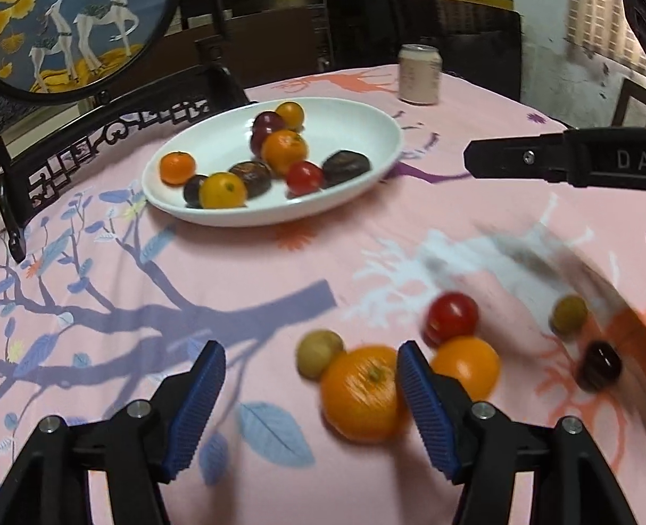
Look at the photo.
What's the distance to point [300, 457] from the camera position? 13.4 cm
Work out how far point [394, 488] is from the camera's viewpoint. 11.9 cm
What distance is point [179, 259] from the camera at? 22.9 cm
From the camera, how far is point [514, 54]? 120.7 cm
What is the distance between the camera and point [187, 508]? 11.2 cm
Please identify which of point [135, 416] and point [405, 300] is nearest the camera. point [135, 416]
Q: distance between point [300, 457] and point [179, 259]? 16.5 cm
